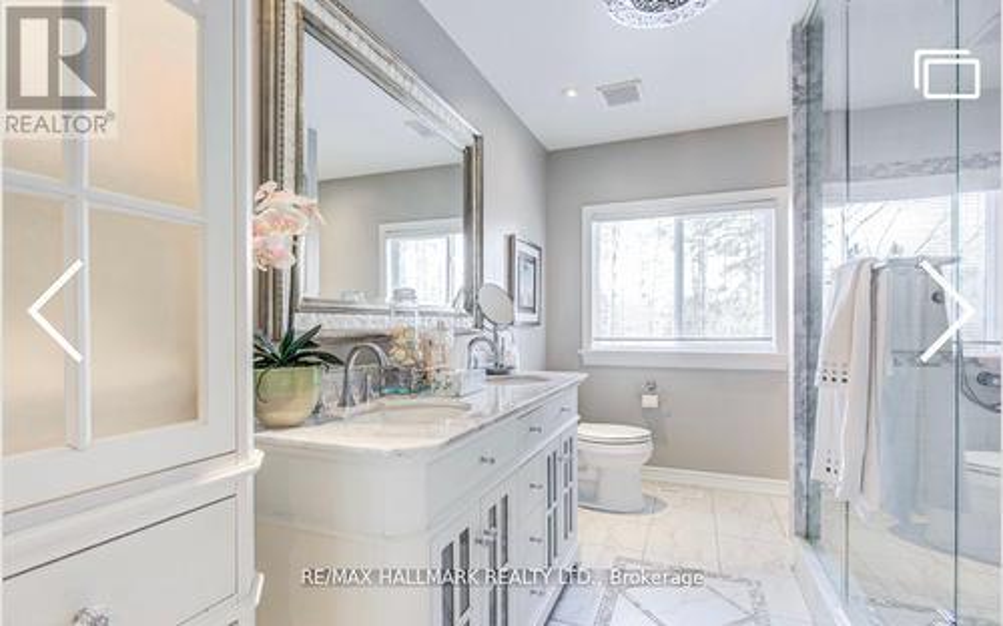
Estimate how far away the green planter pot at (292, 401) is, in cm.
113.0
